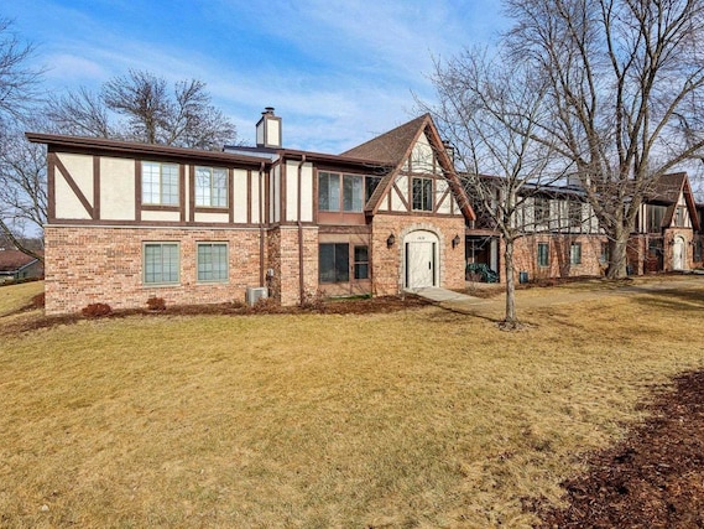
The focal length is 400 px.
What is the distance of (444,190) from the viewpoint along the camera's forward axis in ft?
59.6

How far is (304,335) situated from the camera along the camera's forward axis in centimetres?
1062

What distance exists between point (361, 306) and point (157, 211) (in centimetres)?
802

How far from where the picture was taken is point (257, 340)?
1012 cm

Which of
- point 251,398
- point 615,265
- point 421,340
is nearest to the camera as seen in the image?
point 251,398

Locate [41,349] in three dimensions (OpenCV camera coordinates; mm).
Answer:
(-7150, 1968, 9421)

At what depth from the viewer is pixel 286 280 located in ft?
48.3

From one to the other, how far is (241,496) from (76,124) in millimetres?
29899

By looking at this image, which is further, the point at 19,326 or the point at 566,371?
the point at 19,326

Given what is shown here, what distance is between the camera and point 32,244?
43.1 metres

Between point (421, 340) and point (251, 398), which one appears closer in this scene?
point (251, 398)

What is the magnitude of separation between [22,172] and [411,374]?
2969cm

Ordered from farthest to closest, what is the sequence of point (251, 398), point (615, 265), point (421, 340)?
point (615, 265), point (421, 340), point (251, 398)

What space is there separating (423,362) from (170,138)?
90.5ft

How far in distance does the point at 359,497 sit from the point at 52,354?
851 centimetres

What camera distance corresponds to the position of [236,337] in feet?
34.1

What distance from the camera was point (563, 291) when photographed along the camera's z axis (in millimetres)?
18353

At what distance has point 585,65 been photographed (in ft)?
75.6

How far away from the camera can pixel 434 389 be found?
643 cm

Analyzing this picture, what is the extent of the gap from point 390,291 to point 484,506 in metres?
13.8

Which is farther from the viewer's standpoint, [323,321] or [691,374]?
[323,321]

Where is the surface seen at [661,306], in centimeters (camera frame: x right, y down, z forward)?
(1123, 153, 1431)

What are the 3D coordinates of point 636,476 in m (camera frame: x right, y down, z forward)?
(2.64, 1.96, 3.66)
